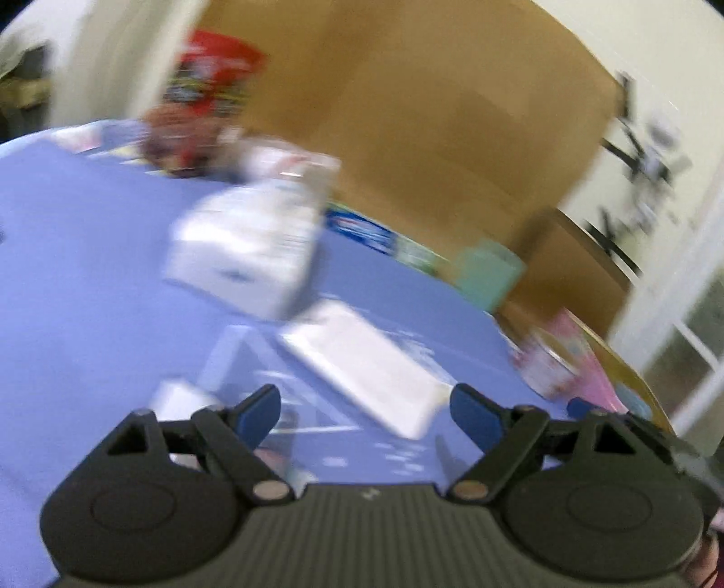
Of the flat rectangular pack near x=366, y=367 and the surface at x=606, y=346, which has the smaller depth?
the flat rectangular pack near x=366, y=367
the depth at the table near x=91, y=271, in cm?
15.5 cm
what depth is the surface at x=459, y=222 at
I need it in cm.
55.3 cm
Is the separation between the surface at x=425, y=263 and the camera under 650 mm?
yes
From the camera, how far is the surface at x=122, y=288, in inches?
6.4 in
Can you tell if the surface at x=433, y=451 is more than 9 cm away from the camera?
yes
